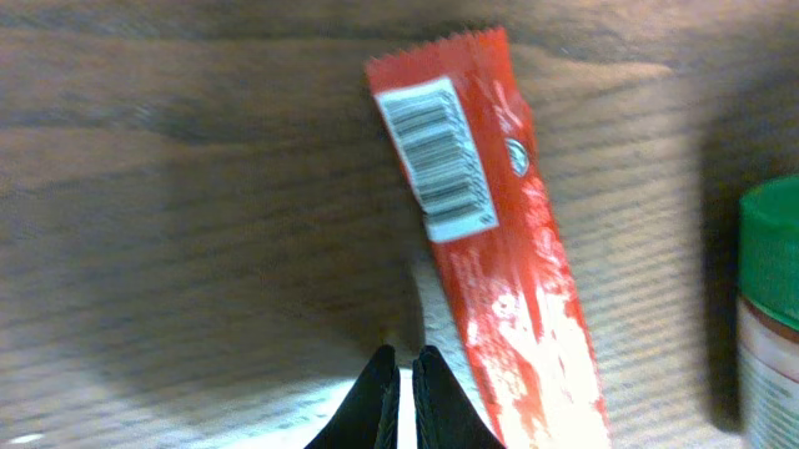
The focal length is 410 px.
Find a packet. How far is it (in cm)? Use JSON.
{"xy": [512, 275], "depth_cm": 8.6}
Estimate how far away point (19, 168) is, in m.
0.079
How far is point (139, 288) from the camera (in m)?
0.087
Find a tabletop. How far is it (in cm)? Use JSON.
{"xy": [189, 225], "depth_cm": 8.6}
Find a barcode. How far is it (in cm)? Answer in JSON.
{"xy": [437, 155], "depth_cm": 8.4}
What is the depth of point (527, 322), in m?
0.089
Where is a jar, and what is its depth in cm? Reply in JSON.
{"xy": [768, 237], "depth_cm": 8.6}
